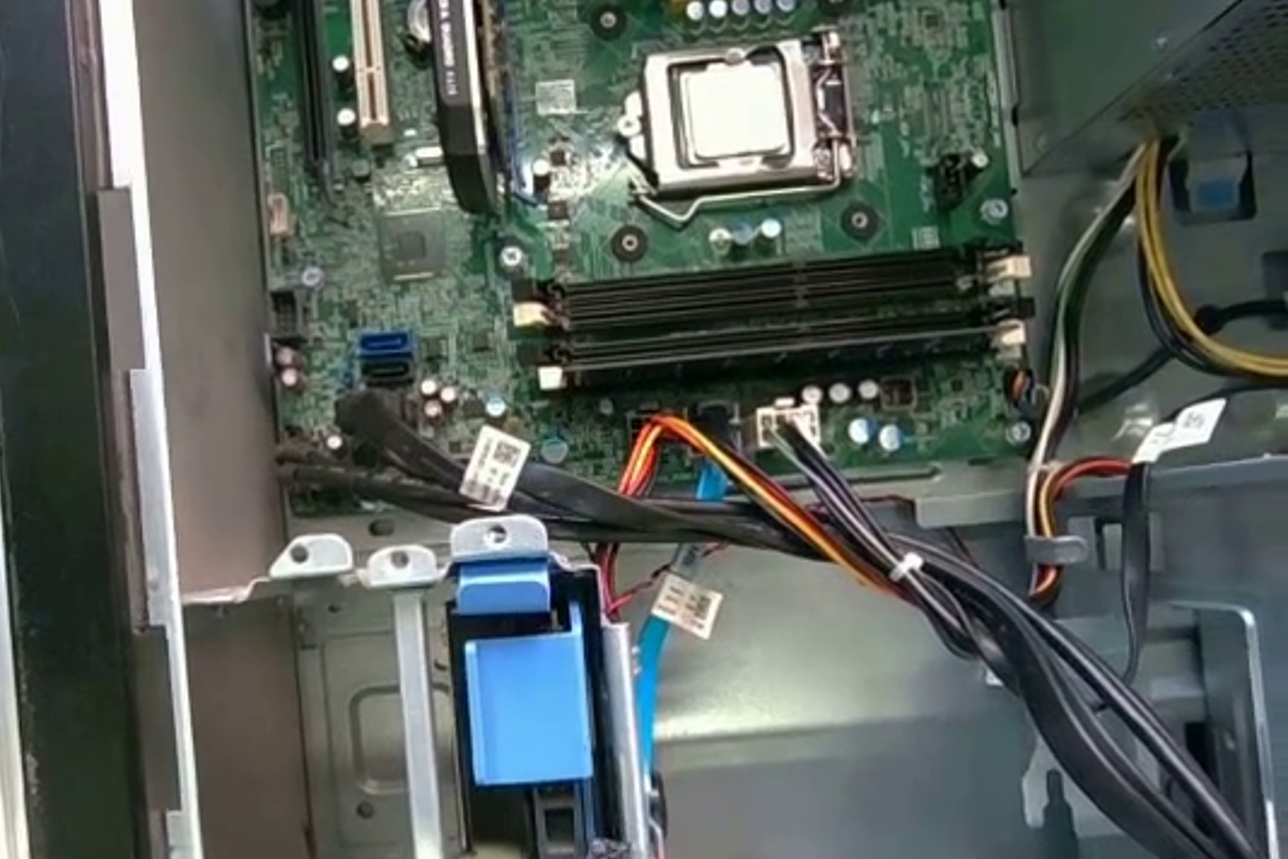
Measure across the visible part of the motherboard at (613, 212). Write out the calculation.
Real span ~ 24.6 cm
Edges: (264, 212), (1011, 212)
Apparent span = 1011 - 264 = 747 px
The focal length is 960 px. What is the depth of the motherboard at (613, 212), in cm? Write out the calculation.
Distance = focal length * real span / apparent span = 960 * 24.6 / 747 = 31.6 cm
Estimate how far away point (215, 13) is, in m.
0.290
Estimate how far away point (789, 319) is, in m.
0.303
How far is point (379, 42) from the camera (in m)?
0.308
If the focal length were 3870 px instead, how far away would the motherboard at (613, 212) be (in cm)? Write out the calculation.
Distance = focal length * real span / apparent span = 3870 * 24.6 / 747 = 127.4 cm
